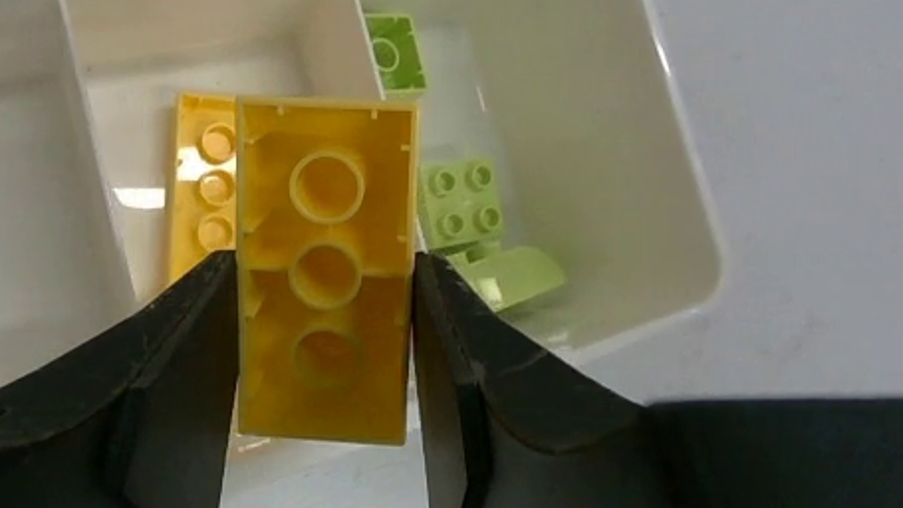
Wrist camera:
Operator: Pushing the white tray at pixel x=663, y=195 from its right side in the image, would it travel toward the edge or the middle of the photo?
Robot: the middle
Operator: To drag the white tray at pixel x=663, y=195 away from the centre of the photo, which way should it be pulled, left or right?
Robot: right
